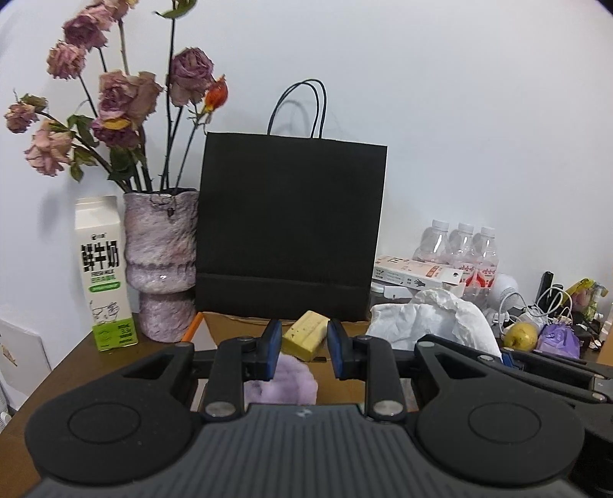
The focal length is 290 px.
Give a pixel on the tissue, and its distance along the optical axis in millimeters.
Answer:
[429,318], 156 millimeters

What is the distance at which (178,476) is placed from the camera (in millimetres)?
36

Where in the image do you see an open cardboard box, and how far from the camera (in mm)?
(238, 326), 398 mm

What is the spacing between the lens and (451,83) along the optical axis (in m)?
0.436

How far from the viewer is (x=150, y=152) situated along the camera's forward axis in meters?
0.443

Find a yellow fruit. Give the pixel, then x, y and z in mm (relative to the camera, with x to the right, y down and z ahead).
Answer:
[520, 336], at (396, 149, 398)

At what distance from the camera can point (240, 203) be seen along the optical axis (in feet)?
1.223

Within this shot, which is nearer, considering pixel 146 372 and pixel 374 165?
pixel 146 372

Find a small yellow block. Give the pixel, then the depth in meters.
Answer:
(307, 334), 0.139 meters

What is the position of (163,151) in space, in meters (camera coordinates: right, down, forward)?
(-0.254, -0.186, 0.445)

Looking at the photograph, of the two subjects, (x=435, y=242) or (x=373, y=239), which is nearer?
(x=373, y=239)

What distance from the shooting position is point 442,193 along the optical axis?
0.493 meters

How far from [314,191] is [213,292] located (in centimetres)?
20.0

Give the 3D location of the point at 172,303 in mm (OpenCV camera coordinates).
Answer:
(-204, 76, 404)

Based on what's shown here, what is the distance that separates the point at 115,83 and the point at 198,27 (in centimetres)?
29.3

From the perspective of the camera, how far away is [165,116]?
1.400 ft

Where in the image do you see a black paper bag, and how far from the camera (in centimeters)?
(291, 226), 38.2 centimeters

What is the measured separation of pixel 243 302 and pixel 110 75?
352 mm

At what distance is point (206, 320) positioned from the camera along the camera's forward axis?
39.1 centimetres

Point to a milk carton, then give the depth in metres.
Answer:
(104, 272), 0.335 metres

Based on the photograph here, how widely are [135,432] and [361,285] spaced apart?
0.374m

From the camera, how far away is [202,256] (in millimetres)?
385

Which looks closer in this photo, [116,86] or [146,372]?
[146,372]
